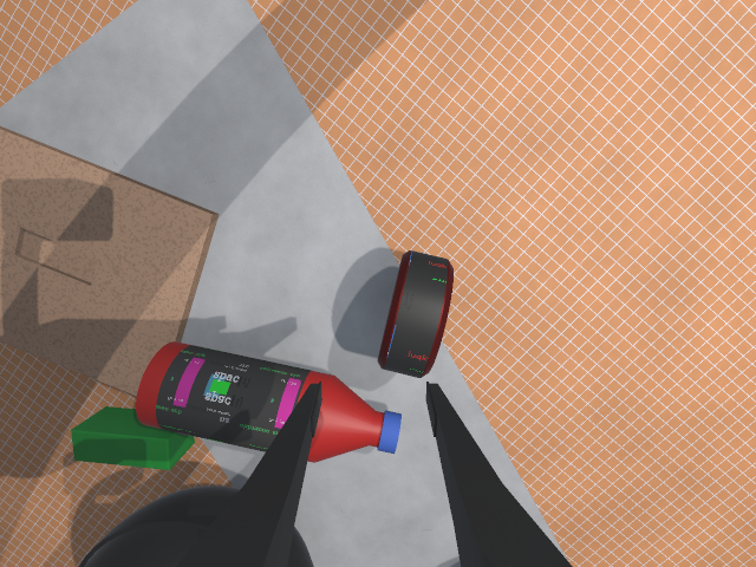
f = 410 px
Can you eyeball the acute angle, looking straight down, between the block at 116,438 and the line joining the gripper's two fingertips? 3°
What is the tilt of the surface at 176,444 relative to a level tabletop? 90°
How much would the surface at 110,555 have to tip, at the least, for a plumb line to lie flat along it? 16°
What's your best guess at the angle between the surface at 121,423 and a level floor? 90°
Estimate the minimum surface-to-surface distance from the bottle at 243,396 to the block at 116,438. 1.1 centimetres
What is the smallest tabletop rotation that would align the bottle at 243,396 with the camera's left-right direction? 11°
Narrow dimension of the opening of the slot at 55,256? 2.5 centimetres
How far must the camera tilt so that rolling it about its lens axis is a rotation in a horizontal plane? 12°
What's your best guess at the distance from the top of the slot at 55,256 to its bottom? 0.5 centimetres
